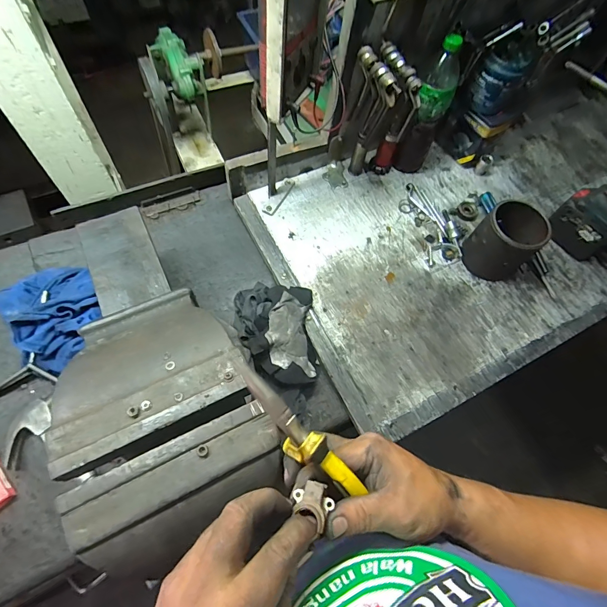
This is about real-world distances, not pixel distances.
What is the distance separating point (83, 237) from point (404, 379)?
0.585 metres

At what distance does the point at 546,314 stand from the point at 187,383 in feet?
2.347

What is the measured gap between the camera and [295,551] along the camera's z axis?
236mm

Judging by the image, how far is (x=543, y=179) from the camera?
0.881 metres

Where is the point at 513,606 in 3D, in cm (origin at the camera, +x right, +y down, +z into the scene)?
(12.3, 17.7, 20.9)

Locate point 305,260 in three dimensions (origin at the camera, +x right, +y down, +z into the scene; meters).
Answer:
(0.005, -0.087, 0.724)

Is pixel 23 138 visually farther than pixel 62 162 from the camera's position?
No

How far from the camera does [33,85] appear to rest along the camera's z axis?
23.55 inches

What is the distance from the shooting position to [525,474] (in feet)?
5.447

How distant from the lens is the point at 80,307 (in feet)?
1.901

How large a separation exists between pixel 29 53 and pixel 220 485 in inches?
27.84

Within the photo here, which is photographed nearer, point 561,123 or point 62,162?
point 62,162

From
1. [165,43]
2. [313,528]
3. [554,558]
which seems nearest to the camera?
[313,528]

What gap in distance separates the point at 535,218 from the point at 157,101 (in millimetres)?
791

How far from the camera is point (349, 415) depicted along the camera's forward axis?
0.623 m

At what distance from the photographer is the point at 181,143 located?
37.73 inches

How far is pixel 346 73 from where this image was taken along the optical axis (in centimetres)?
62.8

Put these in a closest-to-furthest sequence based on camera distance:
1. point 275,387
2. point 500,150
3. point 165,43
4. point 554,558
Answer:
point 554,558, point 275,387, point 165,43, point 500,150

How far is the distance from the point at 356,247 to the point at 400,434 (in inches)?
14.69

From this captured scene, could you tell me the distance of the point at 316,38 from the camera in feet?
1.683

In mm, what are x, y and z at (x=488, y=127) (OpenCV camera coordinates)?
(397, -379, 766)

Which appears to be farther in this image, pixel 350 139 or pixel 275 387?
pixel 350 139

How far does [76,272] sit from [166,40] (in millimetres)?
548
